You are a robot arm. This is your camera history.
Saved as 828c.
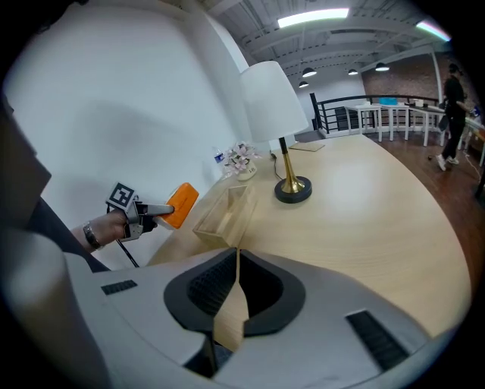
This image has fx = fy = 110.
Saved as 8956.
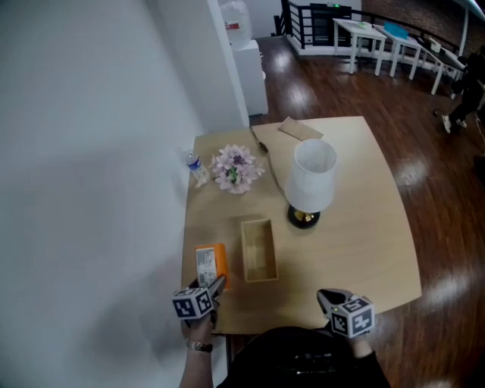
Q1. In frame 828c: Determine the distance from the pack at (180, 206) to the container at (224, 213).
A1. 16.1 cm.

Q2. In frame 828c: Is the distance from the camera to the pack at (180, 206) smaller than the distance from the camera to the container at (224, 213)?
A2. Yep.

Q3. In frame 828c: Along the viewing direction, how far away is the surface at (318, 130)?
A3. 367.2 cm.

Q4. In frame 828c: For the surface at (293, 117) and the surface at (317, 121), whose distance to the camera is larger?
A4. The surface at (317, 121).

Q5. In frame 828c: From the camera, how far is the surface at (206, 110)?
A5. 72.6 cm.

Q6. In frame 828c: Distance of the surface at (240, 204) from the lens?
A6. 32.8 cm.

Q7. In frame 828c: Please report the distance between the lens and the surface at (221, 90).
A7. 87.7 cm.

